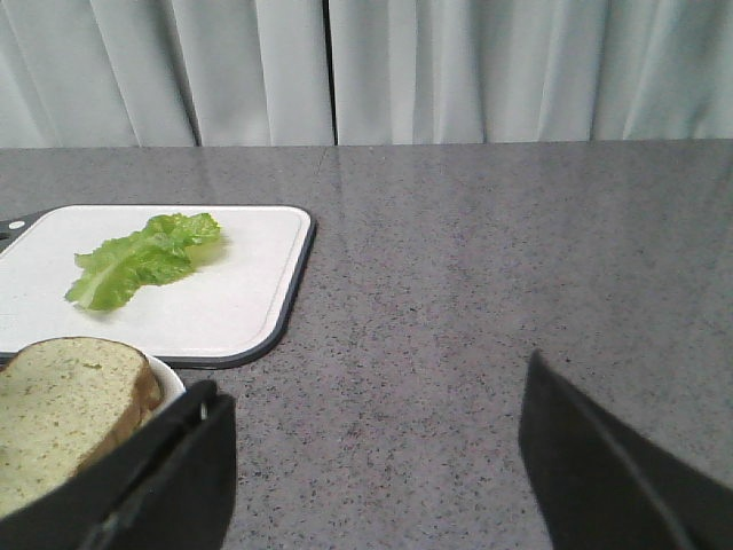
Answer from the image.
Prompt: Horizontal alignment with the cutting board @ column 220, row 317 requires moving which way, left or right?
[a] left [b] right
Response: a

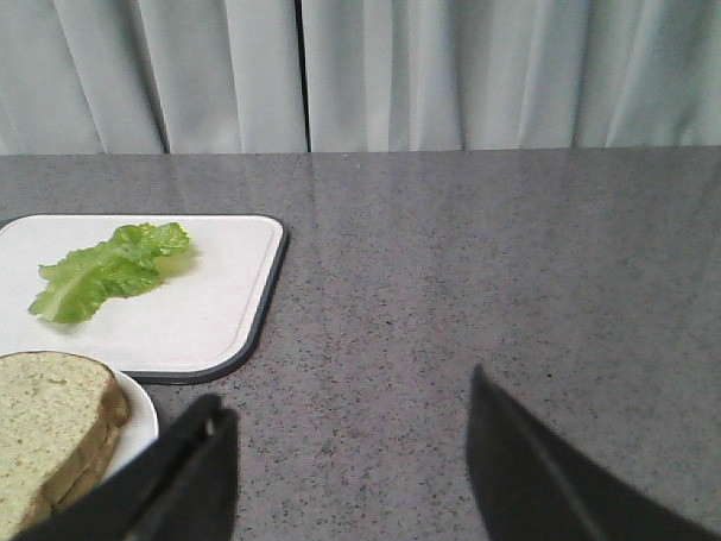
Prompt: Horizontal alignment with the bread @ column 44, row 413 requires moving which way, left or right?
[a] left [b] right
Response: a

